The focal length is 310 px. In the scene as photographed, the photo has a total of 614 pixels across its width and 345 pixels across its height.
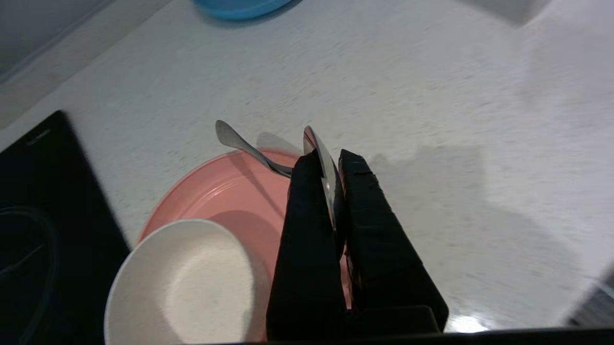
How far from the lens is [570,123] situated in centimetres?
24.4

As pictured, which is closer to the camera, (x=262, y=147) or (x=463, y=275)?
(x=463, y=275)

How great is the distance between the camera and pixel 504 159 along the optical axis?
9.64 inches

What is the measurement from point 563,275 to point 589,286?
0.014m

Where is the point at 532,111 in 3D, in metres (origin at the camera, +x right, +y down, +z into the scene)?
(0.188, -0.051, 0.255)

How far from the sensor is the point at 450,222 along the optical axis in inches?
9.28

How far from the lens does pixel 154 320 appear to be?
0.810 feet

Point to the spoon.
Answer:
(322, 158)

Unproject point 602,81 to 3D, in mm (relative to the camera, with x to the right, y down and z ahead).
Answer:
(242, -75, 252)

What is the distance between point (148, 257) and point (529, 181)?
299 millimetres

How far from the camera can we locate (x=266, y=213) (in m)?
0.272

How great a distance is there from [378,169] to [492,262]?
0.357 ft

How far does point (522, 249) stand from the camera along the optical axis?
0.708 ft

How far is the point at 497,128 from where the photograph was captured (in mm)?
257

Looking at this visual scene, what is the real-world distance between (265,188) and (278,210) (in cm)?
2.5

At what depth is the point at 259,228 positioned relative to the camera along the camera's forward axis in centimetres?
26.9

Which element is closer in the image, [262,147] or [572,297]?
[572,297]
